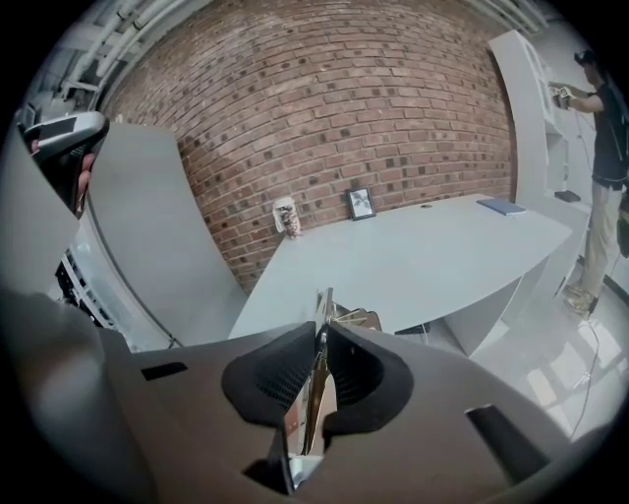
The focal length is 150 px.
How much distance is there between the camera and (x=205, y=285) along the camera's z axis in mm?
580

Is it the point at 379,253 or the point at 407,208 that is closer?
the point at 379,253

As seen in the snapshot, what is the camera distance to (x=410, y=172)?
62.6cm

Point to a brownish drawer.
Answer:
(359, 320)

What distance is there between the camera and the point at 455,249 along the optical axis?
304 millimetres

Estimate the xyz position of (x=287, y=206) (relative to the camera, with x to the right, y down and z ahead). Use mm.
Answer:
(-140, -183, 591)

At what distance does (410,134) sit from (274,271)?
2.814 ft

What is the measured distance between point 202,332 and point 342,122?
109.5 centimetres

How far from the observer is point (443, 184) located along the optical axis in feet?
2.104

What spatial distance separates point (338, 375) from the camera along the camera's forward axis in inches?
3.33

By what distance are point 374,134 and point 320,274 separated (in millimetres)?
663

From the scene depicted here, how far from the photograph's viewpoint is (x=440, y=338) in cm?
67.9

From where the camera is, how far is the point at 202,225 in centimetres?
63.9

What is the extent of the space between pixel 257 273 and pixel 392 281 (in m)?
0.816

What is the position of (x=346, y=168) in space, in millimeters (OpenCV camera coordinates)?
(117, -376, 628)

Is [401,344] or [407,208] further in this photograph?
[407,208]

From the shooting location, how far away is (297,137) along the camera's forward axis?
561mm

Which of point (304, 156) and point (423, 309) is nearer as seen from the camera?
point (423, 309)
